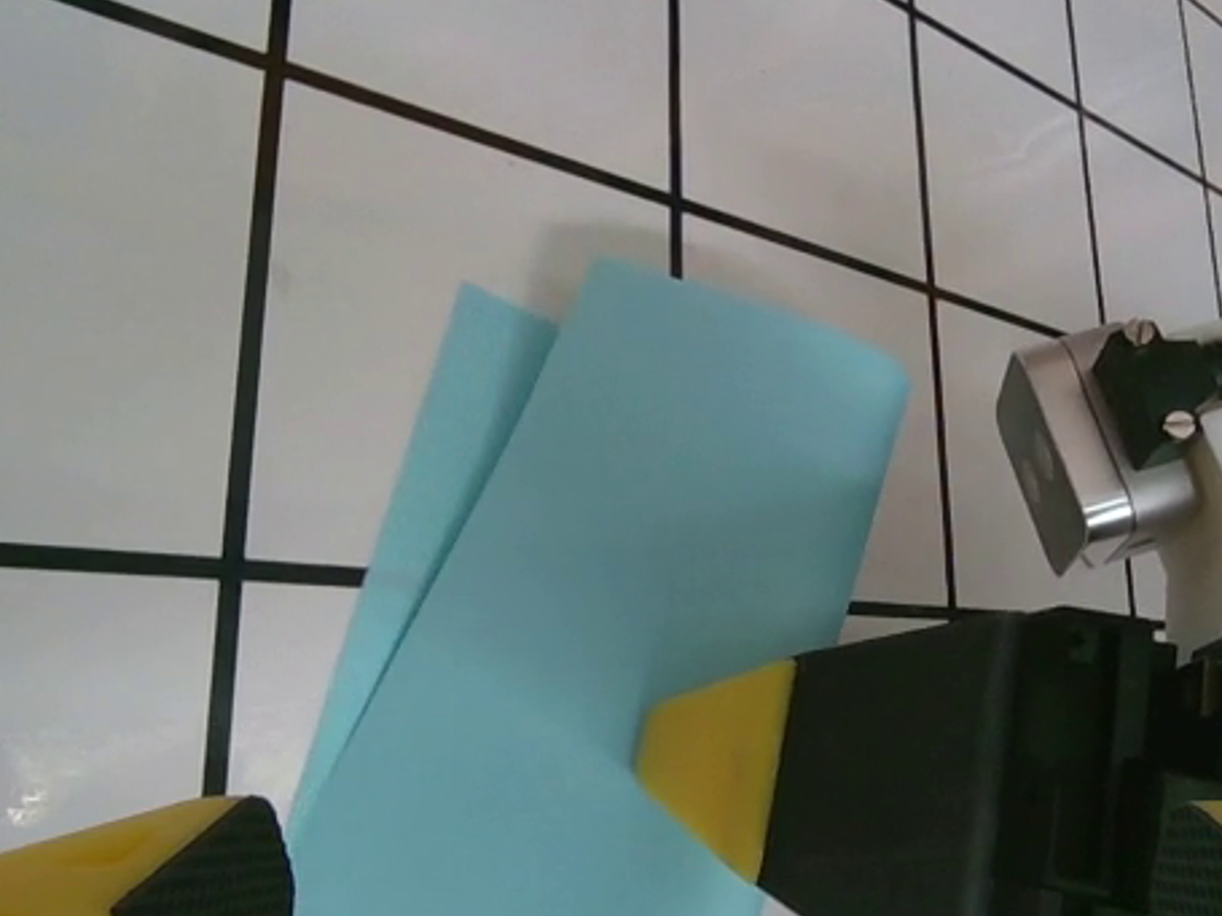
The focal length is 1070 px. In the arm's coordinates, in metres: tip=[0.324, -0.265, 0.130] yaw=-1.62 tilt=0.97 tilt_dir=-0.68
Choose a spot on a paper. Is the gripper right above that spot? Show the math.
Paper: at (635, 511)
Going straight down, the gripper lands at: (262, 801)
Error right in the picture: about 0.073 m
Error up in the picture: about 0.061 m
Picture right, in the arm's axes = (cos(yaw), sin(yaw)) = (cos(-1.62), sin(-1.62)) = (-0.049, -0.999)
Picture up, in the arm's axes = (-sin(yaw), cos(yaw)) = (0.999, -0.049)
Move = error right * picture right + error up * picture up = 0.073 * (-0.049, -0.999) + 0.061 * (0.999, -0.049) = (0.057, -0.076) m
Goal = tip + move = (0.324, -0.265) + (0.057, -0.076) = (0.381, -0.341) m
Length of the move = sqrt(0.057^2 + (-0.076)^2) = 0.095 m
Lined up (within 0.02 m)? 0.095 >= 0.02, so no
